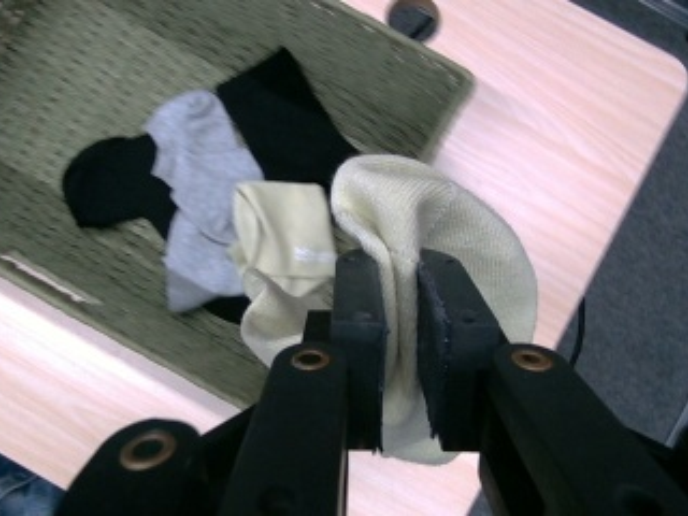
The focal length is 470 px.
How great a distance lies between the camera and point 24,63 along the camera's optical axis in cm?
41.6

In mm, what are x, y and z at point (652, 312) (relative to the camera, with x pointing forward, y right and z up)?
(1002, 676, -120)

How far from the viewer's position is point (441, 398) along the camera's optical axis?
0.265 feet

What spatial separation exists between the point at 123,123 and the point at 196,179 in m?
0.095

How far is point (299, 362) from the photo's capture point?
7.3cm

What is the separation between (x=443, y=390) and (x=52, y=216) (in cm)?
43.2

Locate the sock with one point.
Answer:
(437, 246)

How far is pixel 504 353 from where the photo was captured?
74 mm

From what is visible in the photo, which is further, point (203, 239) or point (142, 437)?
point (203, 239)

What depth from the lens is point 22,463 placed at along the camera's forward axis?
40.9cm

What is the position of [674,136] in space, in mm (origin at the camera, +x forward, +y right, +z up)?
(1017, 735, 271)

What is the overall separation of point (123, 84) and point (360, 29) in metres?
0.231

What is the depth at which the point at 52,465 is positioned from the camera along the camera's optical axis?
1.337 ft

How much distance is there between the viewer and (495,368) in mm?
71

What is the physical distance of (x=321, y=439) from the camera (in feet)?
0.185

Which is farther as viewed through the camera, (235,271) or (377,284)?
(235,271)

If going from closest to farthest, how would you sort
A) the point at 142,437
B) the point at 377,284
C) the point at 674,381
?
1. the point at 142,437
2. the point at 377,284
3. the point at 674,381

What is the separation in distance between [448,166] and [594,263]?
0.508 feet
